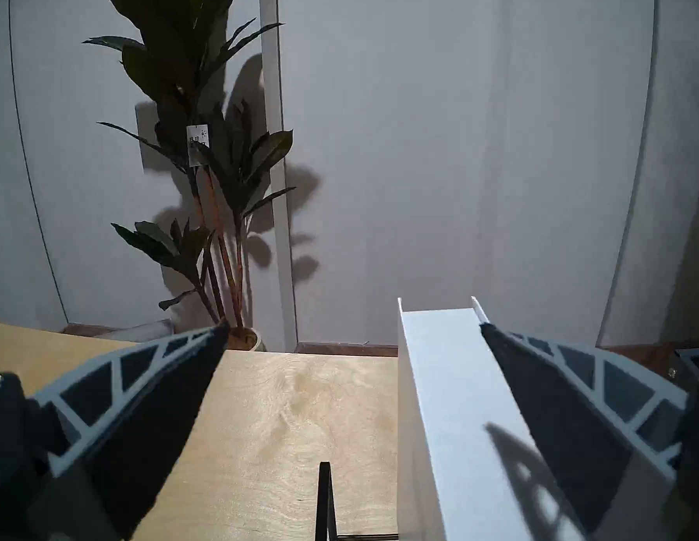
(1) Along the camera's optical axis, how much farther is pixel column 579, row 319 than pixel column 256, row 428? No need to be exact.
Solution: 3 ft
(2) Judging by depth only, is pixel column 185, row 165 nearer to the viewer than the white book @ column 457, row 434?
Solution: no
(3) Quick one: pixel column 125, row 166 nearer the lens than pixel column 577, row 1?
Solution: no
(4) In this picture, how far from the camera is pixel column 573, row 312? No need to be exact.
Solution: 5 ft
(5) How far off is pixel column 631, row 278 from whoever took this picture? No need to be exact.
Solution: 5 ft
